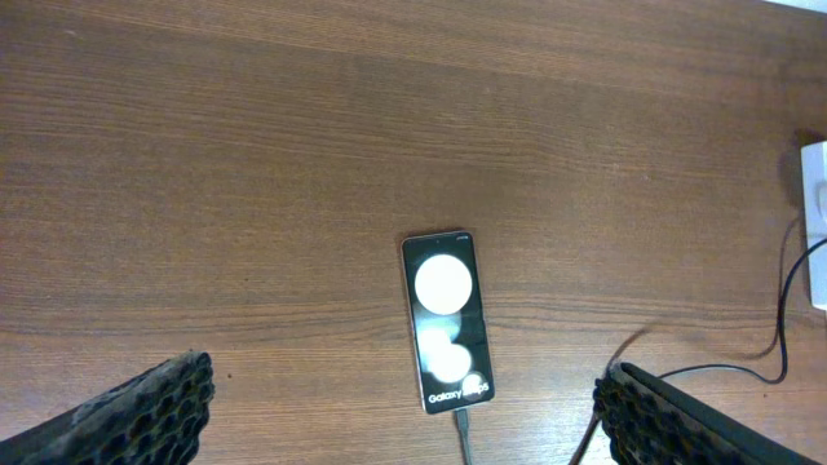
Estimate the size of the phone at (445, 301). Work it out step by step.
Real size ~ 16.6 cm
Edge pixels: (436, 233), (460, 407)
Size in pixels = sqrt((460 - 436)**2 + (407 - 233)**2) = 176 px
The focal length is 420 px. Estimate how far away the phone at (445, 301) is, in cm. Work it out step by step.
Depth = focal length * real size / size in pixels = 420 * 16.6 / 176 = 39.6 cm
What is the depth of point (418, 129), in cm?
41.7
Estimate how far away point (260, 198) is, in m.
0.376
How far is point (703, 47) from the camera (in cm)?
51.4
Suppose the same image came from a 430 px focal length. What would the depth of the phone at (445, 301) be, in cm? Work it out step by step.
Depth = focal length * real size / size in pixels = 430 * 16.6 / 176 = 40.6 cm
